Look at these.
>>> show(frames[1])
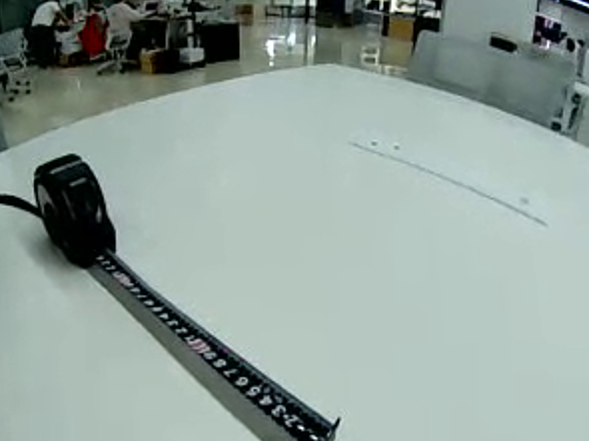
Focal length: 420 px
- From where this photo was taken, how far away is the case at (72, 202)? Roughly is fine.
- ~31 cm.
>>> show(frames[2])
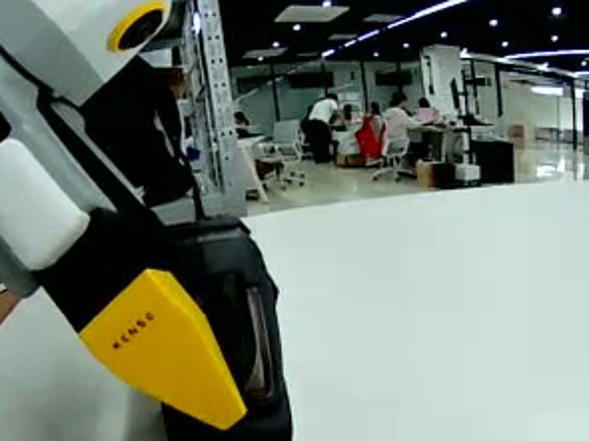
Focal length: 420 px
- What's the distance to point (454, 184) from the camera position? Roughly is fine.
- ~392 cm.
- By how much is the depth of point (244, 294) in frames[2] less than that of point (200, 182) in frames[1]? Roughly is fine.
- 33 cm.
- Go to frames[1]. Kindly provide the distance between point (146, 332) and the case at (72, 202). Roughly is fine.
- ~13 cm.
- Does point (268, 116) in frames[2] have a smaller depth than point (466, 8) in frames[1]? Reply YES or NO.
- NO.
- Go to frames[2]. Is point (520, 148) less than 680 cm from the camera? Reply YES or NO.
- YES.
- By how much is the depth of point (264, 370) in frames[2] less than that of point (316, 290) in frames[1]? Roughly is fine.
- 19 cm.
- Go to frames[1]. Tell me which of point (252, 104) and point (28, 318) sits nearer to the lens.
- Point (28, 318).
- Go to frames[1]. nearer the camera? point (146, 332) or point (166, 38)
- Point (146, 332).
